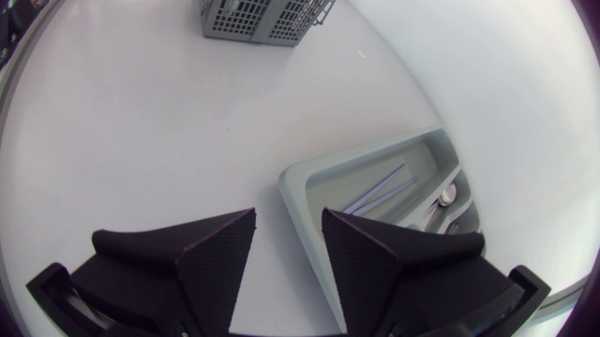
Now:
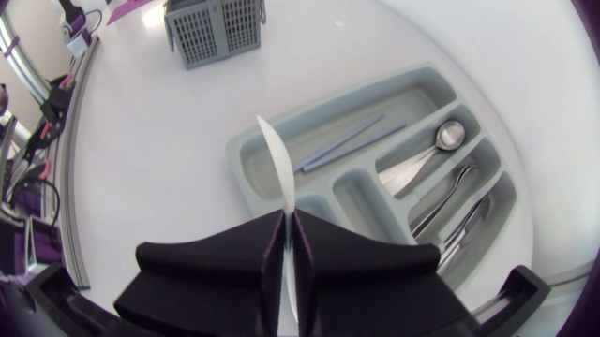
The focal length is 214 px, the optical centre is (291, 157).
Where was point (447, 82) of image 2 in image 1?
[453, 147]
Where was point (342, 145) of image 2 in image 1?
[378, 191]
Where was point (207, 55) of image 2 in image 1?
[240, 30]
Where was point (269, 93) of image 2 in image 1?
[309, 108]
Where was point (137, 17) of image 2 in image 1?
out of view
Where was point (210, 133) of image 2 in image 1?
[237, 140]
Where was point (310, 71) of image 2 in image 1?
[346, 98]
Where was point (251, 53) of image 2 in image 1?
[283, 50]
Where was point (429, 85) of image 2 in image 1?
[436, 145]
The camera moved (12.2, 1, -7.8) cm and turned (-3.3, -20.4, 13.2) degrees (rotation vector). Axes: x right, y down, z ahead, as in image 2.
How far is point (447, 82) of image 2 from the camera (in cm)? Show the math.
Same point in image 1: (453, 147)
Lens distortion: too large to triangulate
Depth by eye ≈ 26.5 cm
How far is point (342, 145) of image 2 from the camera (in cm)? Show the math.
Same point in image 1: (378, 191)
Lens distortion: too large to triangulate
Depth by eye ≈ 26.7 cm
